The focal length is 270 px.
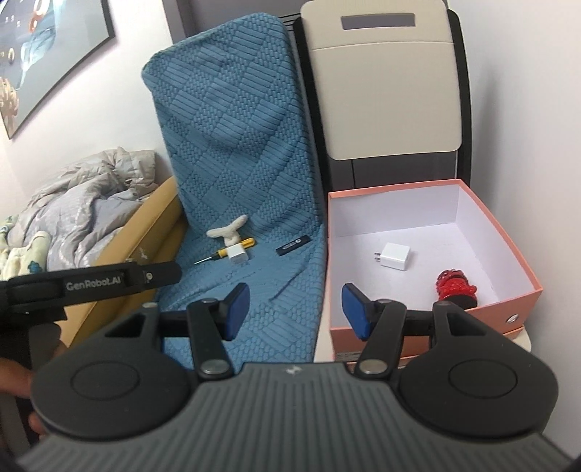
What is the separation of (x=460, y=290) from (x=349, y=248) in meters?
0.276

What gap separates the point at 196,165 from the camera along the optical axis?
60.8 cm

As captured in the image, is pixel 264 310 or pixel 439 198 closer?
pixel 264 310

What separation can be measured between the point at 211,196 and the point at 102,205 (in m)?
0.424

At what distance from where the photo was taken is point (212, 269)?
61.8 cm

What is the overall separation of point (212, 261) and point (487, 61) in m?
0.870

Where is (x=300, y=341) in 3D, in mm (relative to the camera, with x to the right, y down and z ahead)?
(7, 194, 408)

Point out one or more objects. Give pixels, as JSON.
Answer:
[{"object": "pink box", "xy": [523, 287]}]

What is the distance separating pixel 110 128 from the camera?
959mm

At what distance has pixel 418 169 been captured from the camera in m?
0.991

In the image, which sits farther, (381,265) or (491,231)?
(381,265)

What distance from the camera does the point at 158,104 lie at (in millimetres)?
530

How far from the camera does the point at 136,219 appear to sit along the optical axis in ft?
1.884

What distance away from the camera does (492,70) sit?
1.449ft

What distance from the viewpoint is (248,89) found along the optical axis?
50.5cm

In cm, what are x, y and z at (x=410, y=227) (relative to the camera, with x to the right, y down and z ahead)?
(26.8, 1.0, 59.1)

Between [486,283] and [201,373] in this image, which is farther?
[486,283]

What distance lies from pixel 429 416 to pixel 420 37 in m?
0.575
